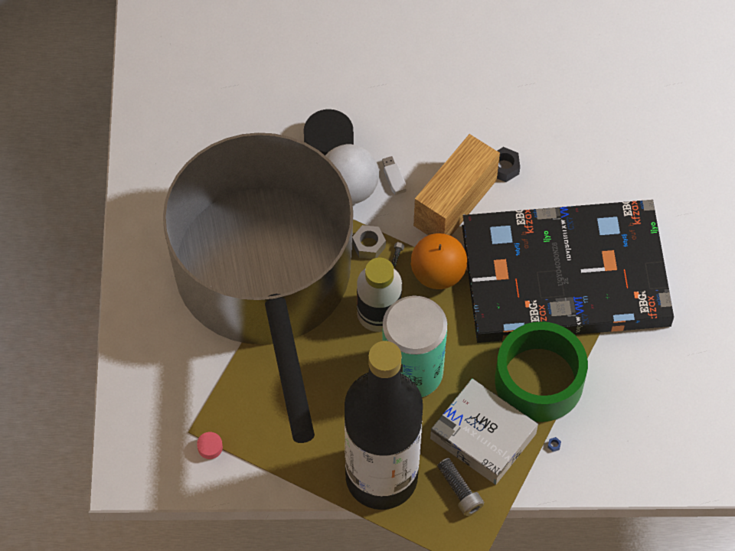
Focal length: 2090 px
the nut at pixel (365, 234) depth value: 2.30 metres.
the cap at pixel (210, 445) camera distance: 2.18 metres.
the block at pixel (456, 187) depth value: 2.27 metres.
